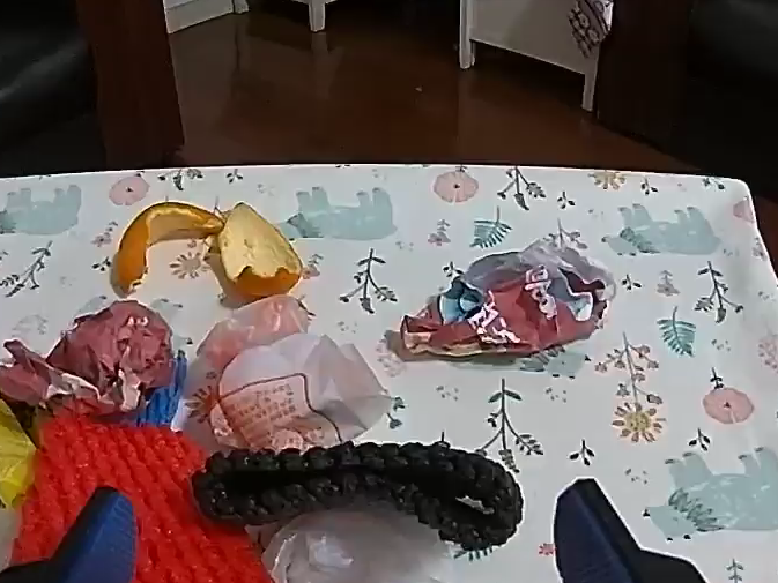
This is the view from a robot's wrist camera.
Turning the picture 90 degrees anticlockwise into portrait, which half would hold the crumpled wrapper at [509, 307], the top or bottom? Answer: top
Compared with panning right, does panning the camera left carry more or less chance of the crumpled red paper at [105, 358] blocking the middle of the view? Answer: more
